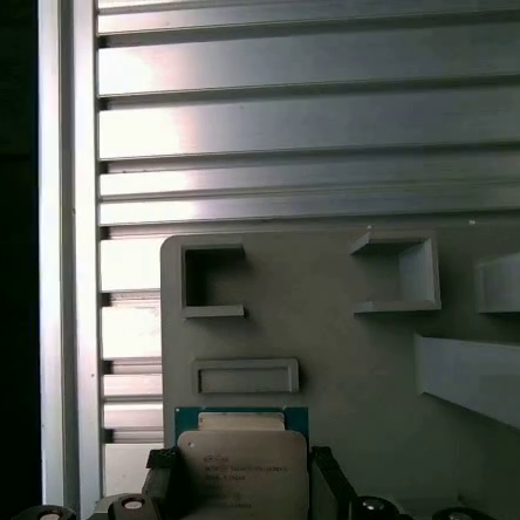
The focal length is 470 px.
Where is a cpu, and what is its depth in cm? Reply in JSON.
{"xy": [243, 490], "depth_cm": 14.9}
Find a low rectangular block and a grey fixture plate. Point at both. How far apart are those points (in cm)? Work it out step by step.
Low rectangular block: at (246, 375), depth ≈ 25.2 cm
Grey fixture plate: at (346, 364), depth ≈ 25.8 cm
Gap in the image plane ≈ 5.6 cm
Depth gap = 25.8 − 25.2 = 0.6 cm
Straight-line distance = √(gap in the image plane² + depth gap²) = √(5.6² + 0.6²) = 5.6 cm
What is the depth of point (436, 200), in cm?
26.8
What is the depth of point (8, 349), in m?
1.131
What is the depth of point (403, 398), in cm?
25.5
